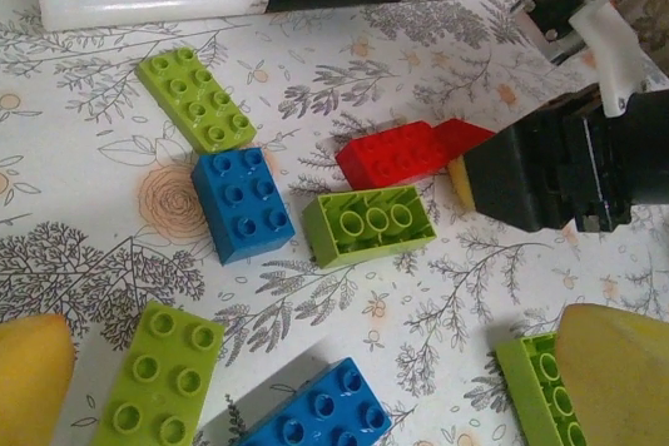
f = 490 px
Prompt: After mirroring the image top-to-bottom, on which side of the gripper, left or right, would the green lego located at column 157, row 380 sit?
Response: Left.

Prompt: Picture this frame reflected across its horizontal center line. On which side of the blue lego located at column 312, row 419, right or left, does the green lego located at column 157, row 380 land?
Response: Left.

